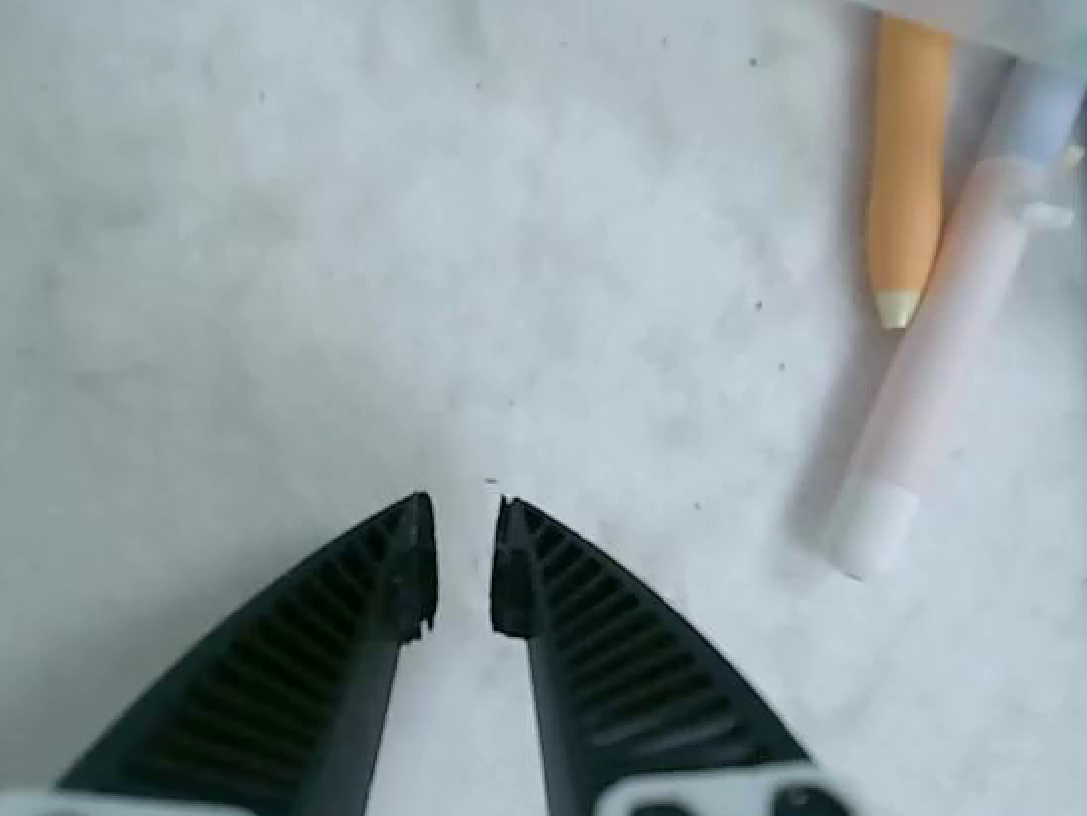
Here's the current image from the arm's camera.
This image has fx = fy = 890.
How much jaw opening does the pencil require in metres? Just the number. 0.014
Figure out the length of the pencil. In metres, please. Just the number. 0.062
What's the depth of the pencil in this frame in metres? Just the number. 0.183
